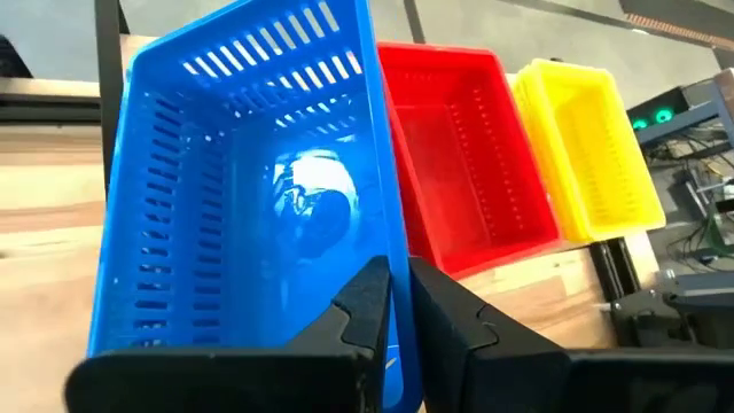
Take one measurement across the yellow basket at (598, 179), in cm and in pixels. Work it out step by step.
True span ≈ 16.8 cm
Edge pixels: (555, 62), (617, 235)
Apparent span = √((617 − 555)² + (235 − 62)²) = 184 px
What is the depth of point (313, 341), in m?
0.06
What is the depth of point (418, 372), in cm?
9.2
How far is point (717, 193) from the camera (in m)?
2.31
